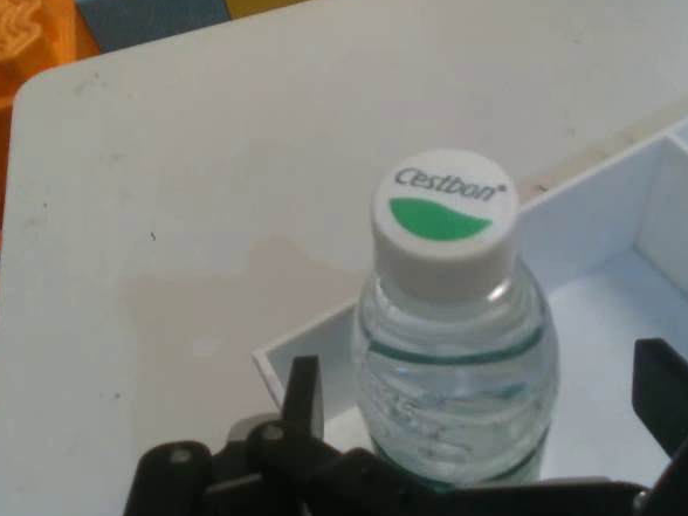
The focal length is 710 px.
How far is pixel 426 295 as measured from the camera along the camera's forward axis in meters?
0.154

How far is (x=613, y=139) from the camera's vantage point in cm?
40.3

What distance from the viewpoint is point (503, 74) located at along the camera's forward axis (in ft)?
1.472

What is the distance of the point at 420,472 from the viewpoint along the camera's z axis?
0.677 ft

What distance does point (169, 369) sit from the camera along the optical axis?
1.154 ft

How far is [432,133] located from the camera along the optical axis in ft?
1.398

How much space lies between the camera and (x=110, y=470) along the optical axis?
1.061 ft

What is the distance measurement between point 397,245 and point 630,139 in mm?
303

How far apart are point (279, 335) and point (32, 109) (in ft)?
0.879

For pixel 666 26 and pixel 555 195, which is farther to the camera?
pixel 666 26

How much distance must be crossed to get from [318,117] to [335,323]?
0.213 m

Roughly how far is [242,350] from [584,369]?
161 mm

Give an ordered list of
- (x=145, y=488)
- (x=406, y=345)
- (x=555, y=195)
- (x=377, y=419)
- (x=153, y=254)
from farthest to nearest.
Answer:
(x=153, y=254), (x=555, y=195), (x=377, y=419), (x=406, y=345), (x=145, y=488)

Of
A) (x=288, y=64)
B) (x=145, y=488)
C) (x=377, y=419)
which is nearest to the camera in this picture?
(x=145, y=488)

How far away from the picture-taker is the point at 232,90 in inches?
18.73

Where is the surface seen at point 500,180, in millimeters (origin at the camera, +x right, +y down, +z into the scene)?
(33, -16, 149)

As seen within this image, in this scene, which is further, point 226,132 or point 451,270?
point 226,132

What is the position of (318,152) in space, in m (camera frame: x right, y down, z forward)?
(-0.015, -0.064, 0.430)

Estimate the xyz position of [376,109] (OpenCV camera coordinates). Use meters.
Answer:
(0.020, -0.094, 0.445)

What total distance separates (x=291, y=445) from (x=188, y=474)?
0.064 ft

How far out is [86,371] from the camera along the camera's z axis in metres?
0.358

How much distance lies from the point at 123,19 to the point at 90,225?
0.429 metres

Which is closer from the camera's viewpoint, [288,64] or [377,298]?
[377,298]
